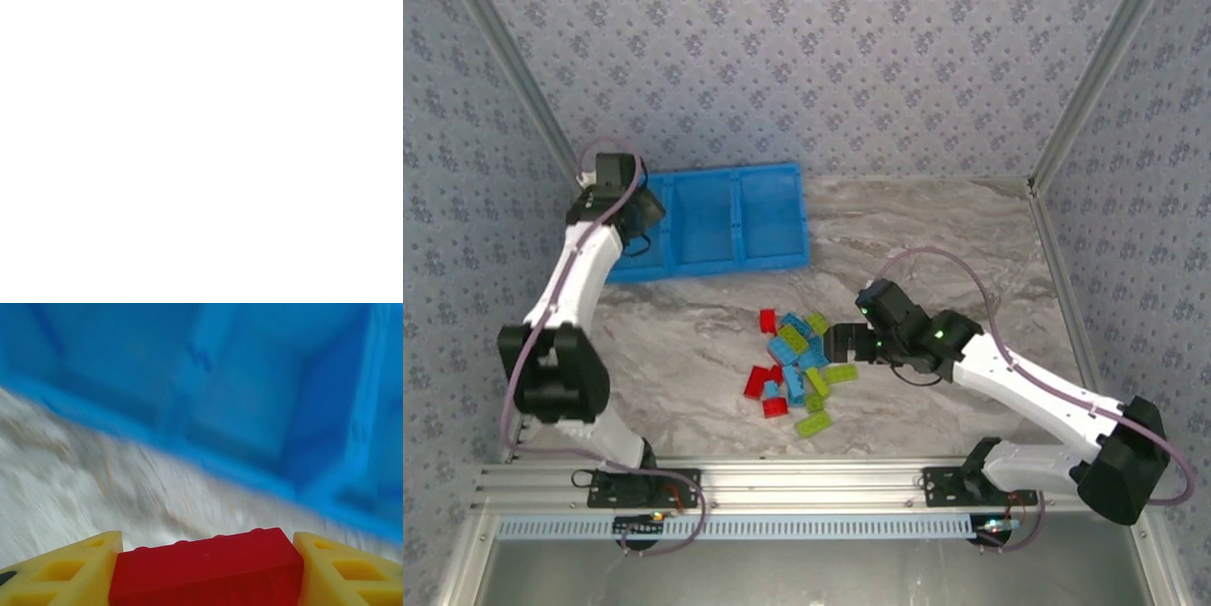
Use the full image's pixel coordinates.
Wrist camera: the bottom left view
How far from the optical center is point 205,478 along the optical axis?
28.9cm

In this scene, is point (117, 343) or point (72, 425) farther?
point (117, 343)

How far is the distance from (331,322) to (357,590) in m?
0.328

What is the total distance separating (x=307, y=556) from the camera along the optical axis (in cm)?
7.8

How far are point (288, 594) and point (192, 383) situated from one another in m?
0.150

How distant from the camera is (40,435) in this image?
25.7cm

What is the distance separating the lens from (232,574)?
2.79 inches

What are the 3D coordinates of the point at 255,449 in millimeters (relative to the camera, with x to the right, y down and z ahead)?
(63, -7, 308)

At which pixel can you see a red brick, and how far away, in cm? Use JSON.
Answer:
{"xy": [208, 571], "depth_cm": 7.2}

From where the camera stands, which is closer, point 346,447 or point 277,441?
point 346,447

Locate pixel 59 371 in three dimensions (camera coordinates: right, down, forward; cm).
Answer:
(-16.0, -9.2, 26.9)

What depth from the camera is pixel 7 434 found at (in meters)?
0.250

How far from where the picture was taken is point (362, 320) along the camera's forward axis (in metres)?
0.255

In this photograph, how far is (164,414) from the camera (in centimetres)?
20.0

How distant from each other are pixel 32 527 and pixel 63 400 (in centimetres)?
12.9

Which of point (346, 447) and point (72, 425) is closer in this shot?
point (346, 447)

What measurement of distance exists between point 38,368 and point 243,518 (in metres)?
0.266

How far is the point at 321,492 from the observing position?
233mm
